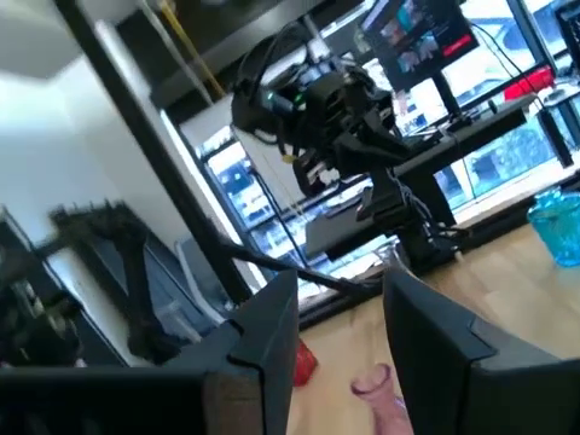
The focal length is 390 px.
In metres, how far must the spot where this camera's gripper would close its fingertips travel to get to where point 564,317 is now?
0.44

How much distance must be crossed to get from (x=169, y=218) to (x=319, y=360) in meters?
3.03

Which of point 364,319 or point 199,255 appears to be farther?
point 199,255

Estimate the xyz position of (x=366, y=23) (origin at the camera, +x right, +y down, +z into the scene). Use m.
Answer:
(0.292, -0.737, 1.473)

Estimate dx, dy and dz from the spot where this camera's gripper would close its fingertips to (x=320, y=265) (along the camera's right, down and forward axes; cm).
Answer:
(7.5, 11.8, 101.5)

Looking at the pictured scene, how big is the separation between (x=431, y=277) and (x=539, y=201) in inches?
9.70

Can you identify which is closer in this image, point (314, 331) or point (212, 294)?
point (314, 331)

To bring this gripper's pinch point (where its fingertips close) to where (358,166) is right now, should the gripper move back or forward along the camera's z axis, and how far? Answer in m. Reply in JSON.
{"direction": "forward", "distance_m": 0.378}

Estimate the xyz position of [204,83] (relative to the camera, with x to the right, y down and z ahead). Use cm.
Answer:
(-75.6, -119.0, 351.9)

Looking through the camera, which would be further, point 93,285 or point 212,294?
point 93,285

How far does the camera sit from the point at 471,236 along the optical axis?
73.4 centimetres

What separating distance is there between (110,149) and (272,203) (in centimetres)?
149.0

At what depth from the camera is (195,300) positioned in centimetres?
245.9

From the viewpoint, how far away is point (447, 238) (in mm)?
753

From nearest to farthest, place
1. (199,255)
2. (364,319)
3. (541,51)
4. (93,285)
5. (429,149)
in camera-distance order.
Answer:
(364,319) < (429,149) < (199,255) < (93,285) < (541,51)

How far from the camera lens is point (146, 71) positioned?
11.571ft

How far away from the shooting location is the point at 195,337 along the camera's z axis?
2.53 meters

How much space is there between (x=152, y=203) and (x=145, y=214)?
0.399ft

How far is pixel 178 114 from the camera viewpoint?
365.8cm

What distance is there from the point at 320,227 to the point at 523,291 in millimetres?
918

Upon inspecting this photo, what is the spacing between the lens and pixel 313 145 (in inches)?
19.90

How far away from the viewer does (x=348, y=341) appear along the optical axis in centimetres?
65.3

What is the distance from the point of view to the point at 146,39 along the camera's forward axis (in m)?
3.46

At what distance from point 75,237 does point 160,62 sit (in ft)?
10.05

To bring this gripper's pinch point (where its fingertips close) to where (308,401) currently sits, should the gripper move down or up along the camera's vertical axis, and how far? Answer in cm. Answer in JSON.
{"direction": "down", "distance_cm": 24.2}

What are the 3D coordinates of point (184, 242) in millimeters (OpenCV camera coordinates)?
(-619, 146, 2329)

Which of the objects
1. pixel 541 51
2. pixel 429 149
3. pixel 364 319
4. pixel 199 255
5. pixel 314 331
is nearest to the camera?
pixel 364 319
